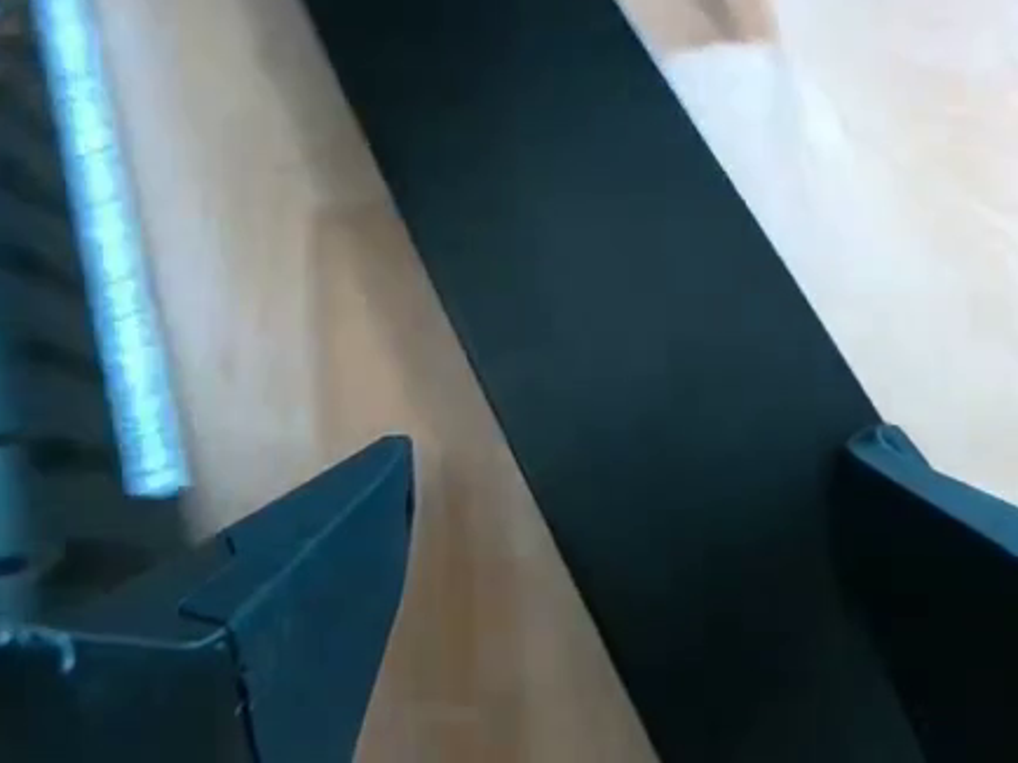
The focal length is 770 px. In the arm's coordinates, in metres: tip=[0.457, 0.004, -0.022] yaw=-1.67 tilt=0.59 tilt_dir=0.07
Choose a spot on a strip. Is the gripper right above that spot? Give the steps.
Strip: at (601, 320)
Going straight down, the gripper lands at: (629, 474)
Gap right in the image ≈ -0.003 m
Gap up in the image ≈ 0.019 m
Image right, in the arm's axes = (cos(yaw), sin(yaw)) = (cos(-1.67), sin(-1.67)) = (-0.099, -0.995)
Image up, in the arm's axes = (-sin(yaw), cos(yaw)) = (0.995, -0.099)
Move = gap right × image right + gap up × image up = -0.003 × (-0.099, -0.995) + 0.019 × (0.995, -0.099) = (0.019, 0.001) m
New position = tip + move = (0.457, 0.004) + (0.019, 0.001) = (0.476, 0.005) m
Distance to move = √(0.019² + 0.001²) = 0.019 m
Lined up (within 0.02 m)? 0.019 < 0.02, so yes
